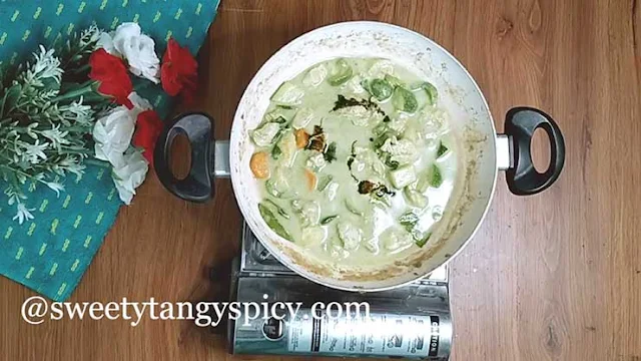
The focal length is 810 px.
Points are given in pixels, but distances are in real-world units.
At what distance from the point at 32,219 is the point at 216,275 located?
220 millimetres

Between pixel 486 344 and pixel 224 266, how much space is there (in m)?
0.31

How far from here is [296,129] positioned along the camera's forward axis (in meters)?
0.84

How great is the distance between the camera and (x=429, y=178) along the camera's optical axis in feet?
2.78

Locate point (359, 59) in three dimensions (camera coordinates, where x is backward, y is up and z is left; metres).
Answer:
(-0.87, 0.13, -0.04)

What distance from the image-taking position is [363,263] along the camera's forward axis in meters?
0.83

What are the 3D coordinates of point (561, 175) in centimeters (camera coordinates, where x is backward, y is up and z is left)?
(-96, 1, -28)

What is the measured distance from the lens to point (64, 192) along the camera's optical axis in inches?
36.7

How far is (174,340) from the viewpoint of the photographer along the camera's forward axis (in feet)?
3.01

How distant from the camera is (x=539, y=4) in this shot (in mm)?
988

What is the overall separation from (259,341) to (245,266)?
8 centimetres

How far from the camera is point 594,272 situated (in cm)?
94

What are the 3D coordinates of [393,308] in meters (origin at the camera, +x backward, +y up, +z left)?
(-0.86, -0.13, -0.08)

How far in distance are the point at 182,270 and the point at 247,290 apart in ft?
0.32

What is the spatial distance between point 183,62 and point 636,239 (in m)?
0.56

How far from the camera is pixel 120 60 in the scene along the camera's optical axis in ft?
2.91

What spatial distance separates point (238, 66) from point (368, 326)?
340 millimetres

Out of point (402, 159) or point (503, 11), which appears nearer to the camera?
point (402, 159)

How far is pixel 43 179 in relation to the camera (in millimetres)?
916
